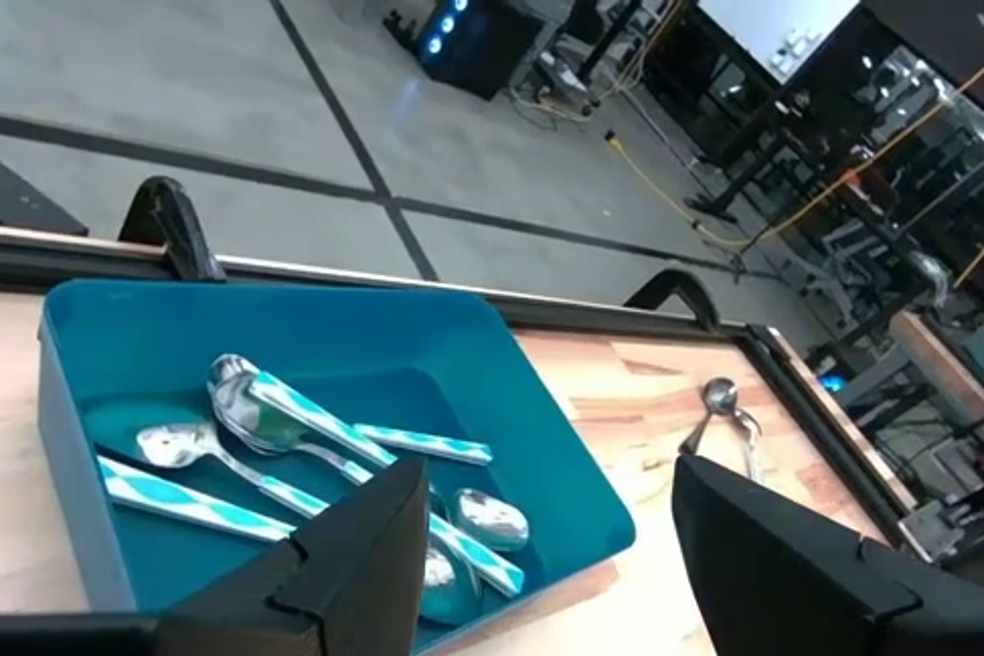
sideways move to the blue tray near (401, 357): left 7.0 cm
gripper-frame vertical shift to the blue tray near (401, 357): down 8.1 cm
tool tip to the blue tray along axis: 30.5 cm
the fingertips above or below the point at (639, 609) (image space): above
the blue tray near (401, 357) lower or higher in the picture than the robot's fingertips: higher
